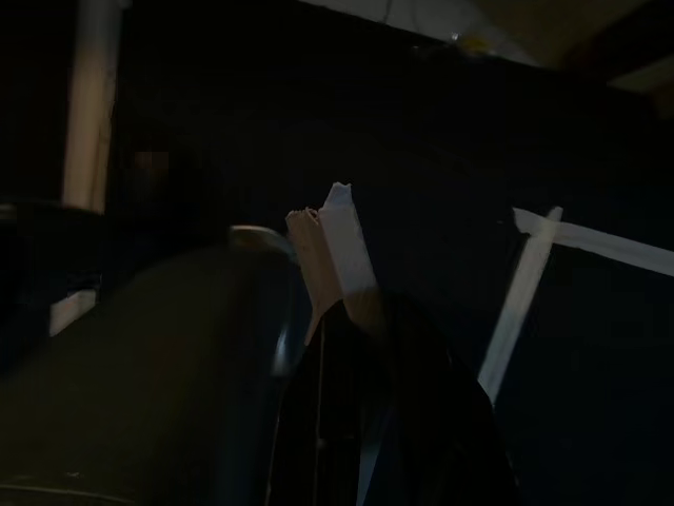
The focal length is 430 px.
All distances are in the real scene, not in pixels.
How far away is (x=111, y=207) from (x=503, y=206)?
566 mm

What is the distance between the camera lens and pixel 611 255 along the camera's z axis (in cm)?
57.7

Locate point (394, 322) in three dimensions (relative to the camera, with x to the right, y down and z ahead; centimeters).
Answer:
(1.2, 1.5, 8.9)

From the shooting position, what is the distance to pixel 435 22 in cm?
56.7

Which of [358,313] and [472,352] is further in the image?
[472,352]

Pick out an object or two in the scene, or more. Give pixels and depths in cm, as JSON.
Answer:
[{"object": "small pale paper scrap", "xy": [334, 237], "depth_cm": 9.3}]

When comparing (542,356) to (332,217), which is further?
(542,356)

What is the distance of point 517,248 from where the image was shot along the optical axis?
586 mm

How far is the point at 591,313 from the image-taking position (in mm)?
584

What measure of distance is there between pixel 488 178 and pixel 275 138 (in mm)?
297

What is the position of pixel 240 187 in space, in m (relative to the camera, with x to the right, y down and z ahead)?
(-0.133, -0.086, 0.604)

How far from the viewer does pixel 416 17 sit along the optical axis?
0.568 meters

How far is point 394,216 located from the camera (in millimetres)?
592

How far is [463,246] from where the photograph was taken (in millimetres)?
589

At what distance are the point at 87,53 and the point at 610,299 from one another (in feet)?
2.650

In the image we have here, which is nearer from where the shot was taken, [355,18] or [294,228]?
[294,228]

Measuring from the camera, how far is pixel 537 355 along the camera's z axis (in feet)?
1.953

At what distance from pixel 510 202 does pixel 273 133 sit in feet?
1.113
